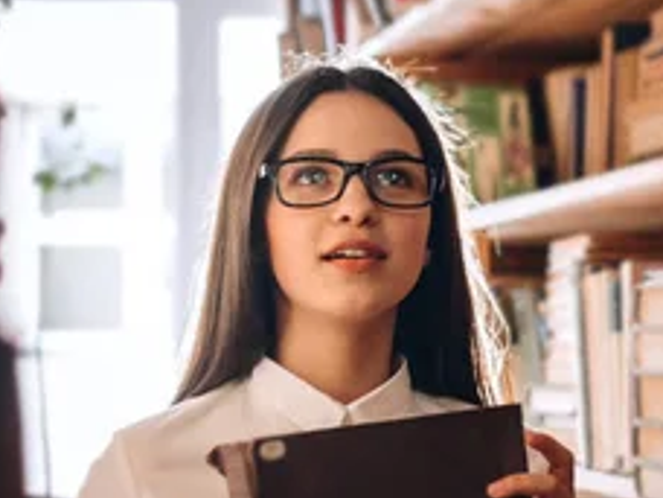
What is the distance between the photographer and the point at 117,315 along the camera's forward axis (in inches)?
131

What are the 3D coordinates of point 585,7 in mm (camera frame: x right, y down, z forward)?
(446, -426, 2414)

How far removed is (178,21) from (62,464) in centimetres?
123

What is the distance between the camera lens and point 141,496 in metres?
1.08

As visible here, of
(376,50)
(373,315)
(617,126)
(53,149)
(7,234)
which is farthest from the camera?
(53,149)

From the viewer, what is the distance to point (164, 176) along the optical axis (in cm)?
339

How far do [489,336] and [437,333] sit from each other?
97 mm

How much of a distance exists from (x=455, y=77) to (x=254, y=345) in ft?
5.28

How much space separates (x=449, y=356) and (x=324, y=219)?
0.80 ft

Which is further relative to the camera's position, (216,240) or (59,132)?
(59,132)

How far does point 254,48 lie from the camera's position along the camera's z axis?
353 cm

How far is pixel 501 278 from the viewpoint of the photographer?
8.45 ft

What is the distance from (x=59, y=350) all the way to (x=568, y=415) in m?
1.47

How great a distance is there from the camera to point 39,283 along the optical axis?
3.25 meters

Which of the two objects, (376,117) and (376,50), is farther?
(376,50)

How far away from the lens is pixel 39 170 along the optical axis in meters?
3.28

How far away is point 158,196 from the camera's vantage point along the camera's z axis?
3386 mm

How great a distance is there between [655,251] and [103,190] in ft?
5.36

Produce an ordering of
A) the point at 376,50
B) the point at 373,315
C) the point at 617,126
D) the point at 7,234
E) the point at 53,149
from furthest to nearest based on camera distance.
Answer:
the point at 53,149
the point at 376,50
the point at 617,126
the point at 373,315
the point at 7,234

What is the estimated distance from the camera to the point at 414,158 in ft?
3.81

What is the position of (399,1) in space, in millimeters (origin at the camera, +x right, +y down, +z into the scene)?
(135, -510, 2754)

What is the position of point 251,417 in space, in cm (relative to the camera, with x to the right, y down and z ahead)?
(-7, 16, 117)

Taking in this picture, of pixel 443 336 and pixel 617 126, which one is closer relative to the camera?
pixel 443 336
